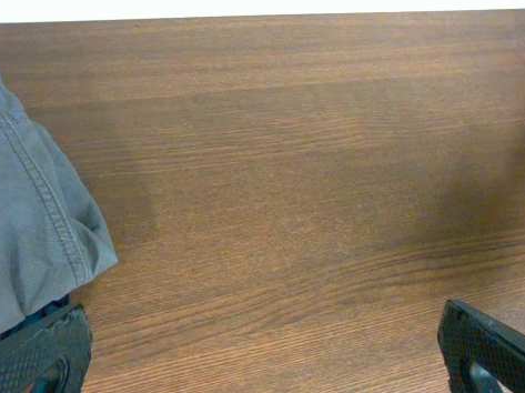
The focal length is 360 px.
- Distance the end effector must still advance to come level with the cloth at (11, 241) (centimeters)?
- about 12 cm
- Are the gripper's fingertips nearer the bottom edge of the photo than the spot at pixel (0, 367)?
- no
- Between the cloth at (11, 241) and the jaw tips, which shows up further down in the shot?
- the jaw tips
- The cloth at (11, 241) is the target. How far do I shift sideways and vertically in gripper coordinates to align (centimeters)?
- left by 16 cm; down by 5 cm
